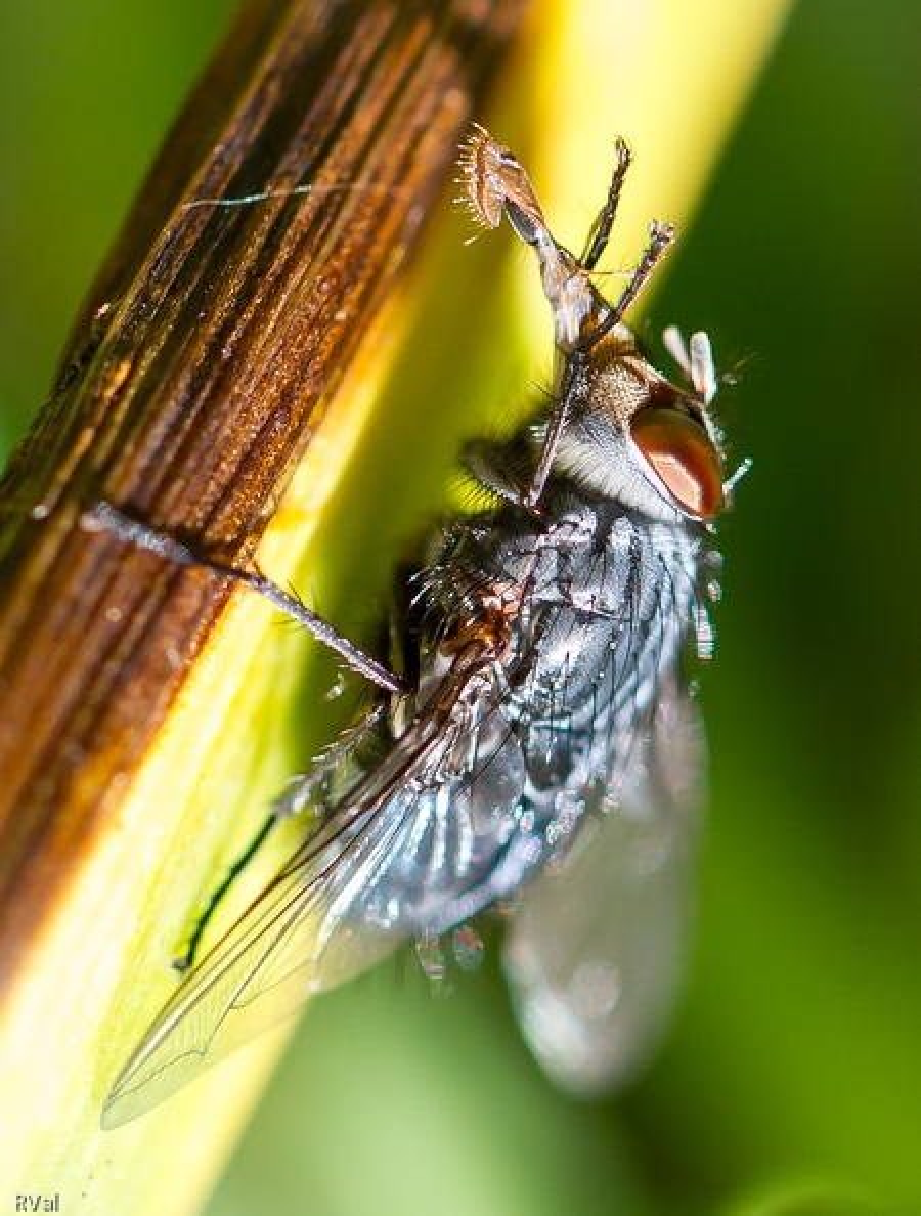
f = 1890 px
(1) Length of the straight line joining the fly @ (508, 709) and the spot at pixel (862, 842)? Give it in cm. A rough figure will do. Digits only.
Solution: 1
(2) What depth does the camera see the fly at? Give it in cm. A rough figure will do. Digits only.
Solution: 3
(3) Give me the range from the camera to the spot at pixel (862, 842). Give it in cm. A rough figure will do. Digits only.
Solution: 4
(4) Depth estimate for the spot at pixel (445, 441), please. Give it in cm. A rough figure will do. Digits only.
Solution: 3
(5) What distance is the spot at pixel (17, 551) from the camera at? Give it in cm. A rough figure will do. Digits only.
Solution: 2
